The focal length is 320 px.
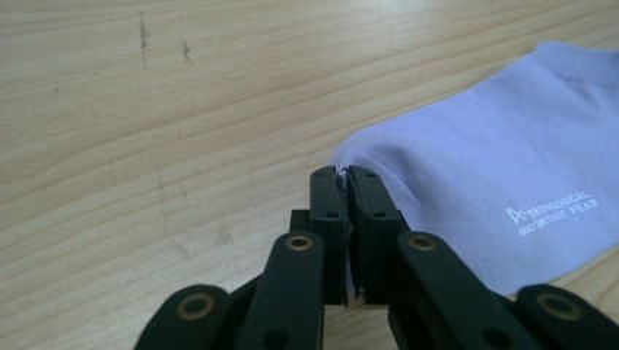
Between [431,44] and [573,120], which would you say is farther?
[431,44]

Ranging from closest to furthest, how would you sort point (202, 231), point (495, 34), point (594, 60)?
point (202, 231)
point (594, 60)
point (495, 34)

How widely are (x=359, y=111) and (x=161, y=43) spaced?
106 mm

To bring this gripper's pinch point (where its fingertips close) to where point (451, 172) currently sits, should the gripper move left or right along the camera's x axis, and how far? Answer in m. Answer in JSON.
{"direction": "right", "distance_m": 0.036}

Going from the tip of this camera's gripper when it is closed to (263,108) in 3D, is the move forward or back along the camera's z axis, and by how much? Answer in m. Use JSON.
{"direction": "forward", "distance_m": 0.029}

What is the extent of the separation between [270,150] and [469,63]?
0.107m

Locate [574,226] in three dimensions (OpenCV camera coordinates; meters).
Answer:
(0.083, 0.016, 0.097)

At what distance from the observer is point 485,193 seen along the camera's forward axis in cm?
10.0

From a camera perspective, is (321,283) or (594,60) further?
(594,60)

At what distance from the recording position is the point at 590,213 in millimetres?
99

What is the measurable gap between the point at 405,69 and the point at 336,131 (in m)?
0.050

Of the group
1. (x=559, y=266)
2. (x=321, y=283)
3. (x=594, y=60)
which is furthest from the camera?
(x=594, y=60)

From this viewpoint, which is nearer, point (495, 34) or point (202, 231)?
point (202, 231)

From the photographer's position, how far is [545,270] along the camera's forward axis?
3.63 inches

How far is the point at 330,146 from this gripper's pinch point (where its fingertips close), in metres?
0.028

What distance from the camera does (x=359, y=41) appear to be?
160mm

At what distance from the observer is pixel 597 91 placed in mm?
130

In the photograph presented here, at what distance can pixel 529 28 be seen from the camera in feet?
0.539

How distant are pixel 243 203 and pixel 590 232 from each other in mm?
116

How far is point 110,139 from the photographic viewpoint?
0.135 metres

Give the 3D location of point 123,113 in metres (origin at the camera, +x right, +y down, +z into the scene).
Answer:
(-0.083, -0.028, 0.141)

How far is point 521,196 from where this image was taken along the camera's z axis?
0.331ft

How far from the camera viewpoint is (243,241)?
0.117 meters

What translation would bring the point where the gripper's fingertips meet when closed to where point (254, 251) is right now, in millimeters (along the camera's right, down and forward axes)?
(-30, 21, 3)

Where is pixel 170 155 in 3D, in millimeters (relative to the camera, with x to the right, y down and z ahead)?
(-58, -8, 132)

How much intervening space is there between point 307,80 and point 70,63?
0.381 ft

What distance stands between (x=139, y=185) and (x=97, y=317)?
48 mm
